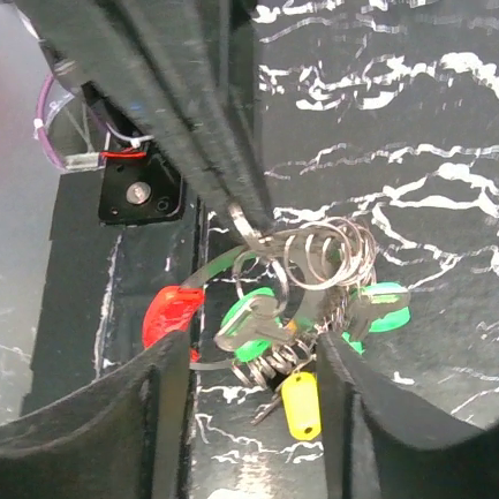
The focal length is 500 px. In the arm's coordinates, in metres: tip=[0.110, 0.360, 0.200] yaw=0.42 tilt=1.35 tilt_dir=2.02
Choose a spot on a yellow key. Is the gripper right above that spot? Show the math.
Yellow key: pixel (301, 398)
Going straight down, the gripper lands at: (307, 438)
Error right in the picture ≈ -0.002 m
Error up in the picture ≈ 0.021 m
Picture right, in the arm's axes = (cos(yaw), sin(yaw)) = (cos(0.42), sin(0.42)) = (0.913, 0.408)
Picture up, in the arm's axes = (-sin(yaw), cos(yaw)) = (-0.408, 0.913)
Move = error right × picture right + error up × picture up = -0.002 × (0.913, 0.408) + 0.021 × (-0.408, 0.913) = (-0.010, 0.018) m
Target = tip + move = (0.110, 0.360) + (-0.010, 0.018) = (0.100, 0.378) m
Length of the move = √((-0.010)² + 0.018²) = 0.021 m
Lined up (within 0.02 m)? 0.021 ≥ 0.02, so no
